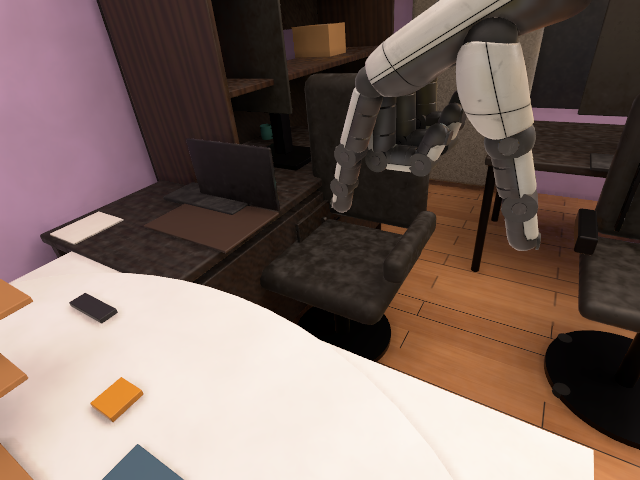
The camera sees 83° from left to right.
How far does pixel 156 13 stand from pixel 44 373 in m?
1.349

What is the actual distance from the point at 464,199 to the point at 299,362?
271.0cm

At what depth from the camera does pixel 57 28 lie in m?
1.507

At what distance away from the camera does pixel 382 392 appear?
2.613 ft

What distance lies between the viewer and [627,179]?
1.374 m

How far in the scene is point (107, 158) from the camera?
5.878ft

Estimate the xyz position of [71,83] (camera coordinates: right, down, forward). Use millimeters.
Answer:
(-1086, -684, 1592)

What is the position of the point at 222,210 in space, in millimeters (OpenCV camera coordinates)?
(-415, -126, 1551)

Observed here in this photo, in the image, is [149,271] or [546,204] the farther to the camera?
[546,204]

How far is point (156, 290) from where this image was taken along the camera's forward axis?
3.610 ft

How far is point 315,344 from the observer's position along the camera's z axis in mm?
869

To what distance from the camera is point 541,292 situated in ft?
6.809

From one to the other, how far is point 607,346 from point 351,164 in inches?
77.77

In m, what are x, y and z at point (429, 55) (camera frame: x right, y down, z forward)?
(0.071, -0.120, 0.237)

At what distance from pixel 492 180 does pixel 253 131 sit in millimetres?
1592

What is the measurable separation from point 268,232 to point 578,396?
1.448 meters

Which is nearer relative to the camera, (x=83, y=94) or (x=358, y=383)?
(x=358, y=383)

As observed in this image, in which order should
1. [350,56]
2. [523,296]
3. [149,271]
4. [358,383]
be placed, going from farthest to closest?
[350,56]
[523,296]
[149,271]
[358,383]

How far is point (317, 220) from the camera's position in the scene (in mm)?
1825

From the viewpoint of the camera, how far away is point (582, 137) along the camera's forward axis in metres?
2.024

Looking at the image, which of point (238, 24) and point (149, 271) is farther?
point (238, 24)

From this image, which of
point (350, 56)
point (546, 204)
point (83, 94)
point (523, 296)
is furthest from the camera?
point (546, 204)

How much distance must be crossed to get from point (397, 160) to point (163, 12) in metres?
1.538
